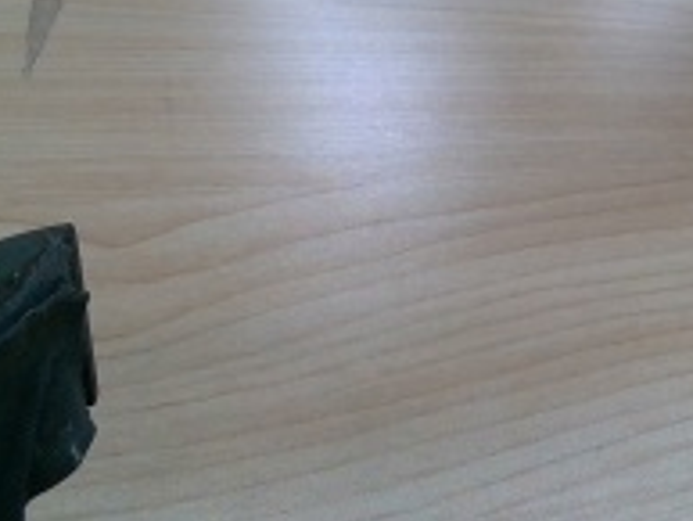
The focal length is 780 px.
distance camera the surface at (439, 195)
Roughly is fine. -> Roughly 19 centimeters.
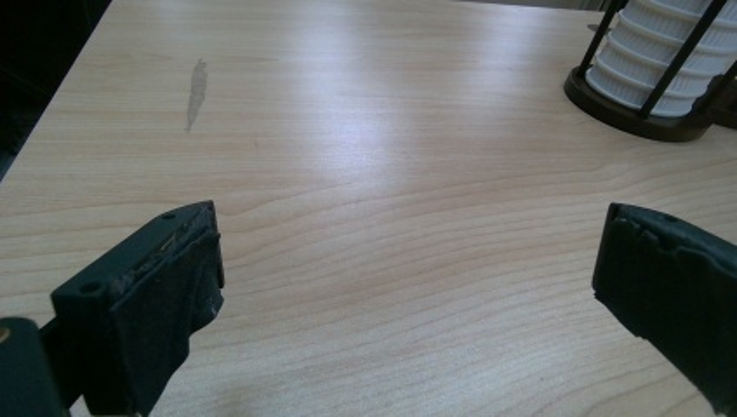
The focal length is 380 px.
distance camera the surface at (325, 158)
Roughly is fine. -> Roughly 20 centimeters.
